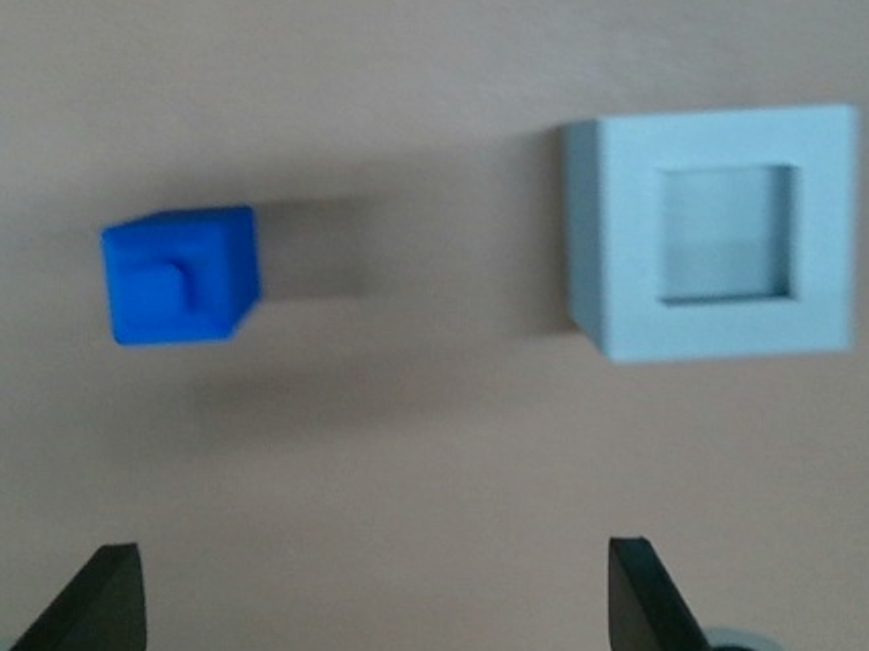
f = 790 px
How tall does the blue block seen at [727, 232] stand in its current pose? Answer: around 7.8 centimeters
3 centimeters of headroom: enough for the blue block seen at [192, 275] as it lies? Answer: no
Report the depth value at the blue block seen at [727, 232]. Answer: around 28.9 centimeters
